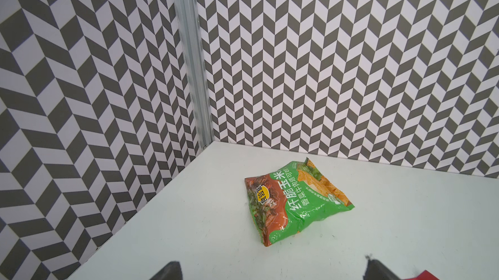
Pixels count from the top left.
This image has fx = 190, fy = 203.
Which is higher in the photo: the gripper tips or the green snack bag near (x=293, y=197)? the green snack bag near (x=293, y=197)
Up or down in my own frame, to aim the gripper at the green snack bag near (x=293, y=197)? down
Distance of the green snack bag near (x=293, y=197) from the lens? approximately 27.8 centimeters
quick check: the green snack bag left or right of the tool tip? right
